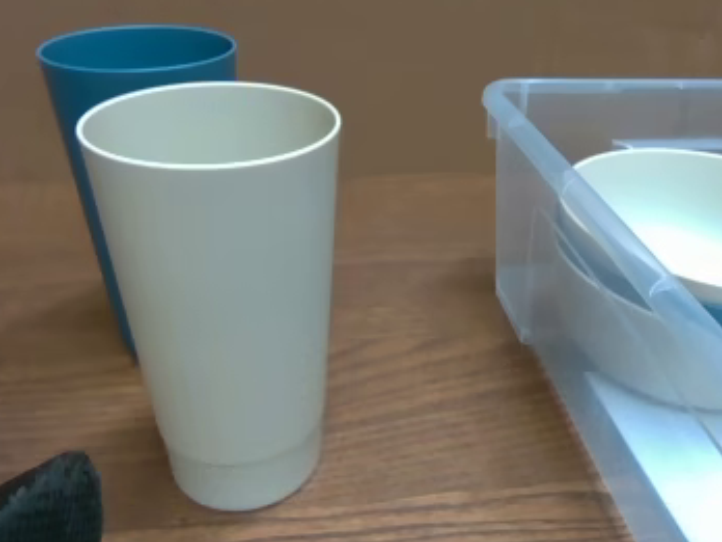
Operator: In terms of distance to the camera, which is greater: pixel (708, 358) or pixel (65, 113)?
[A] pixel (708, 358)
[B] pixel (65, 113)
Robot: [B] pixel (65, 113)
Operator: In terms of distance to the camera, which is greater: pixel (376, 405) or pixel (486, 204)?
[A] pixel (486, 204)
[B] pixel (376, 405)
Robot: [A] pixel (486, 204)
Operator: In terms of distance to the camera, which is greater: pixel (658, 312) or pixel (362, 333)?
[A] pixel (362, 333)
[B] pixel (658, 312)
Robot: [A] pixel (362, 333)
Operator: Let me know the depth of pixel (696, 187).
[A] 8.9 inches
[B] 15.8 inches
Robot: [B] 15.8 inches
